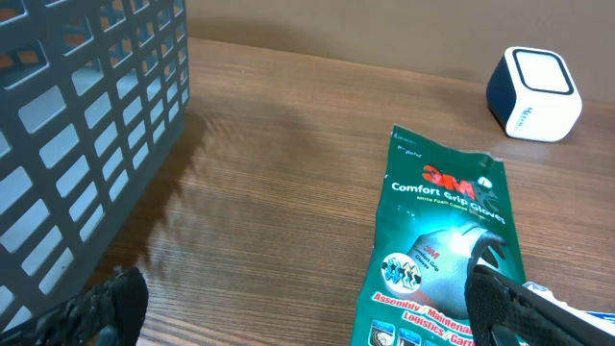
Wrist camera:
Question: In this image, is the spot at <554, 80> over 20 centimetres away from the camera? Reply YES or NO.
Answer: YES

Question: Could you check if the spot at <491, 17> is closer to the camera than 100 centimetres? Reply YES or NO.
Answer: YES

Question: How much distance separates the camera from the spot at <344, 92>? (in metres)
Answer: Roughly 0.49 metres.

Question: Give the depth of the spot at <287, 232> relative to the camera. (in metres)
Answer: About 0.29 metres.

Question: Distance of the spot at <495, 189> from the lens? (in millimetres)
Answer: 337 millimetres.

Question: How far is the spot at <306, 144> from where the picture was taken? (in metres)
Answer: It's roughly 0.39 metres from the lens.

